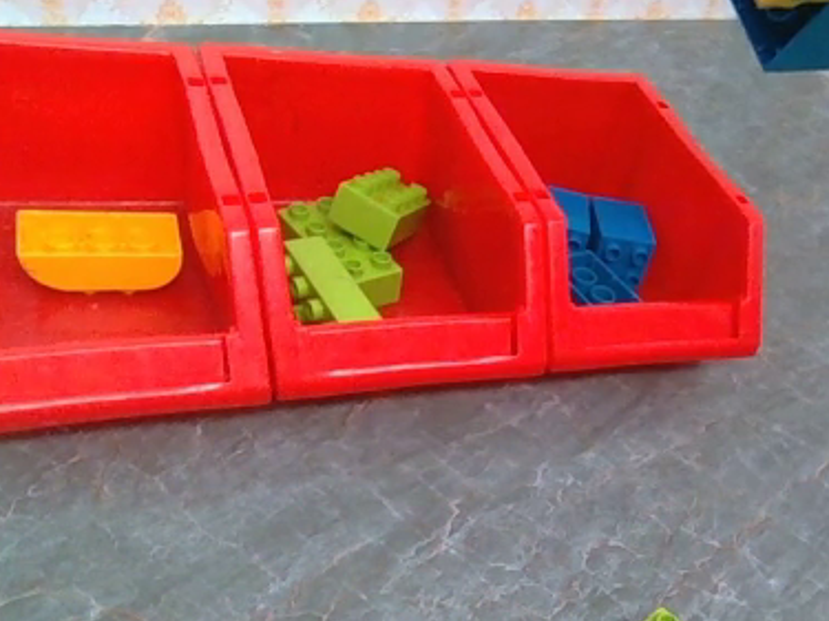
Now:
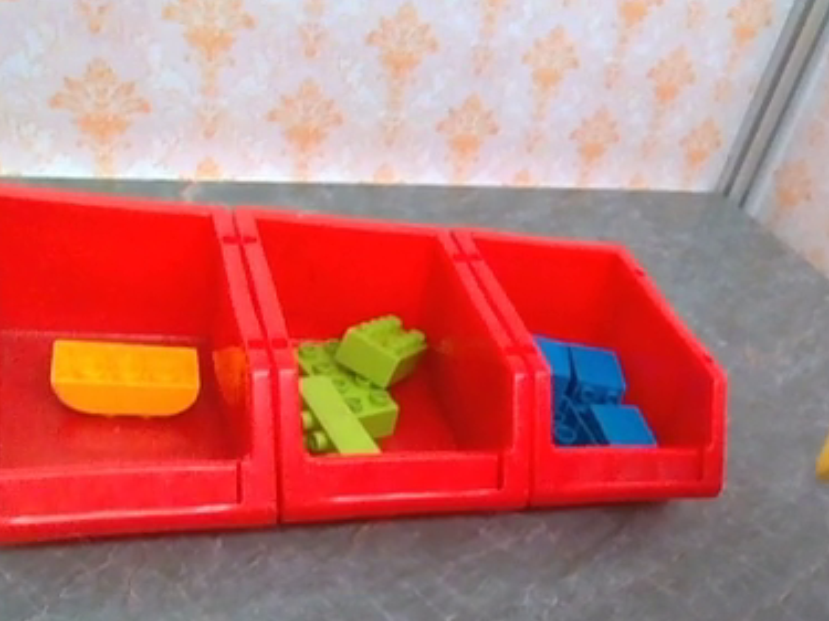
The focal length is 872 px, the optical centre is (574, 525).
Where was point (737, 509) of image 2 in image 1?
[770, 373]
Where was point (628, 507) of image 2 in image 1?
[650, 375]
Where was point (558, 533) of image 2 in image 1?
[572, 406]
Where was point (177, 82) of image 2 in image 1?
out of view
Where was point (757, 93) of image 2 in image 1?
out of view
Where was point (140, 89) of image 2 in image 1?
out of view
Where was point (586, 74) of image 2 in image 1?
out of view
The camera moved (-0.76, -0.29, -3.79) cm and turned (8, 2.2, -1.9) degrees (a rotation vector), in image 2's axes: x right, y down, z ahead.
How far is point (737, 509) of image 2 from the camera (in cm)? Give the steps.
Same point in image 1: (770, 373)
Lens distortion: small
Without the rotation = (770, 373) rotated by (-8, -2.2, 1.9) degrees = (735, 503)
Parallax in y = 503 - 509 = -6 px, too small to triangulate
Estimated depth ~ 53.5 cm
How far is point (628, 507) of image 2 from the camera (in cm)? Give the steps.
Same point in image 1: (650, 375)
Lens distortion: small
Without the rotation = (650, 375) rotated by (-8, -2.2, 1.9) degrees = (618, 500)
Parallax in x = 618 - 628 = -10 px
Pixels from centre = 618 - 574 = 44 px
Depth = (focal length * move right - pixels from centre * move ahead) / parallax = (872 * (-0.76) - 44 * (-3.79)) / (-10) = (-662.72 - (-166.76)) / (-10) = -495.96 / (-10) = 49.6 cm
